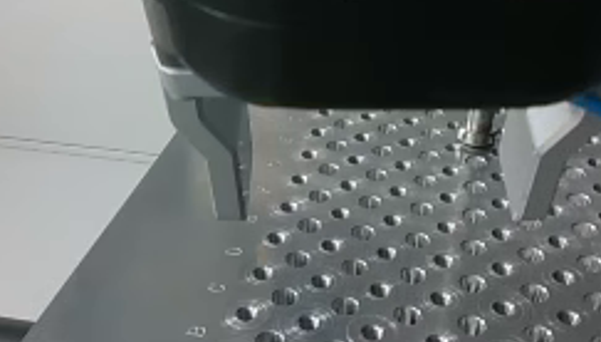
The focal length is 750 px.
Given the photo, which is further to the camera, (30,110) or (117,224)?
(30,110)

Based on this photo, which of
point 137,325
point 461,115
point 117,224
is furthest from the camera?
point 461,115

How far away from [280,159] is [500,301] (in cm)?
11.4

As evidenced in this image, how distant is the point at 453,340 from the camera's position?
0.229 m

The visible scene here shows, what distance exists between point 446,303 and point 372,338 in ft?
0.097

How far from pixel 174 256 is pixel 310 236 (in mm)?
49

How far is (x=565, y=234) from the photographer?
0.275 m

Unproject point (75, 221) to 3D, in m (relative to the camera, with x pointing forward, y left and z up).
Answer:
(1.398, 0.413, -0.093)

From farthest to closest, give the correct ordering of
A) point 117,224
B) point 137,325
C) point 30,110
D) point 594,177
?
point 30,110 > point 594,177 > point 117,224 > point 137,325

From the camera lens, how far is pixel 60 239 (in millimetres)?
1349

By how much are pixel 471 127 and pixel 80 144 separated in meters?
1.369

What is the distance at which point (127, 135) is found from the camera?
155.1cm

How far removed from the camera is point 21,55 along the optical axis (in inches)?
59.09

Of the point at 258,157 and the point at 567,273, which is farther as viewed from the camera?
the point at 258,157

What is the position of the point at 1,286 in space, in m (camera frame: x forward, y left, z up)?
(1.245, 0.486, -0.187)

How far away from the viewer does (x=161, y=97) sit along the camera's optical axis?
1.487 metres

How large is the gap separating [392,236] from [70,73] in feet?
4.383

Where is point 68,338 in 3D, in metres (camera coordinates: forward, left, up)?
(0.229, 0.070, -0.050)

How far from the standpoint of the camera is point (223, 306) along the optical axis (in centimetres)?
24.1

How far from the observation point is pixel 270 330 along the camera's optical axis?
232mm

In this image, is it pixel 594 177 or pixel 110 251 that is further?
pixel 594 177

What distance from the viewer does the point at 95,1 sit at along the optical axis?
1.403 meters
